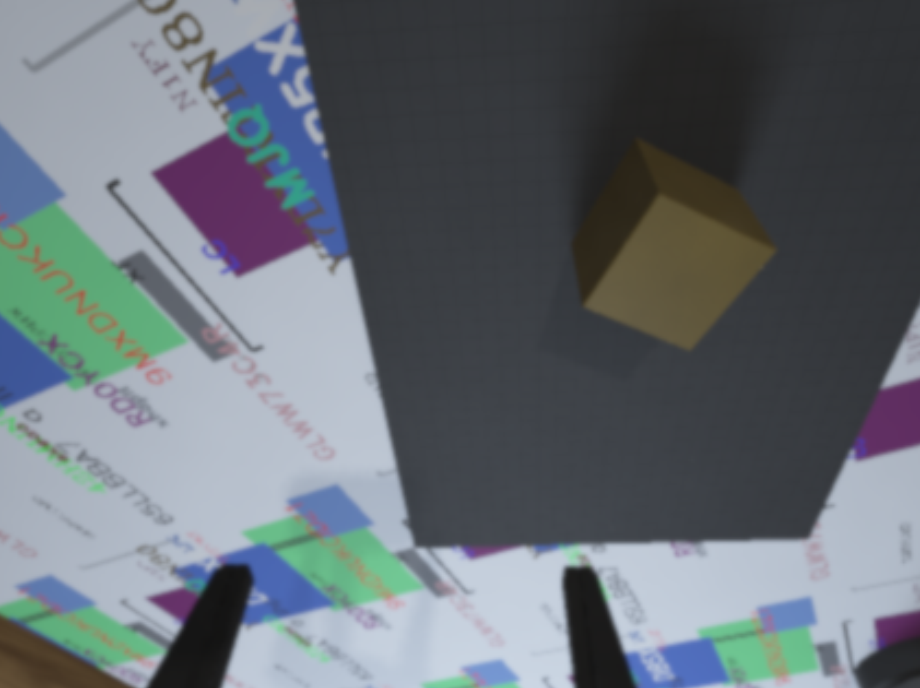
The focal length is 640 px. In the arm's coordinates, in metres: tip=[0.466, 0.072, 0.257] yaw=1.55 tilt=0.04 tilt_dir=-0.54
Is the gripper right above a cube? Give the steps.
Cube: at (667, 247)
Where the gripper would land: (453, 179)
Error right in the image ≈ 0.066 m
Error up in the image ≈ -0.002 m
Image right, in the arm's axes = (cos(yaw), sin(yaw)) = (cos(1.55), sin(1.55)) = (0.021, 1.000)
Image up, in the arm's axes = (-sin(yaw), cos(yaw)) = (-1.000, 0.021)
Move = error right × image right + error up × image up = 0.066 × (0.021, 1.000) + (-0.002) × (-1.000, 0.021) = (0.003, 0.066) m
New position = tip + move = (0.466, 0.072) + (0.003, 0.066) = (0.469, 0.138) m
Distance to move = √(0.003² + 0.066²) = 0.066 m
Lined up (within 0.02 m)? 0.066 ≥ 0.02, so no
